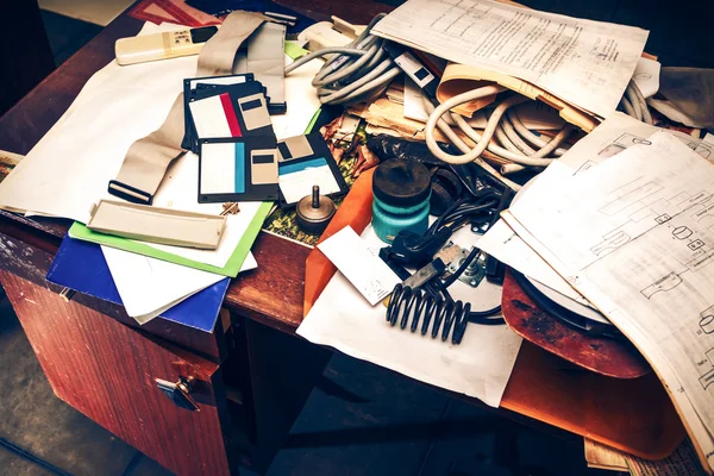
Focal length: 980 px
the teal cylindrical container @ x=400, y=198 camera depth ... 107 cm
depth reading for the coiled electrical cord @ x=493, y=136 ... 118 cm
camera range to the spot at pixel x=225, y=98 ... 124 cm
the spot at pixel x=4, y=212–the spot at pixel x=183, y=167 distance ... 22 cm
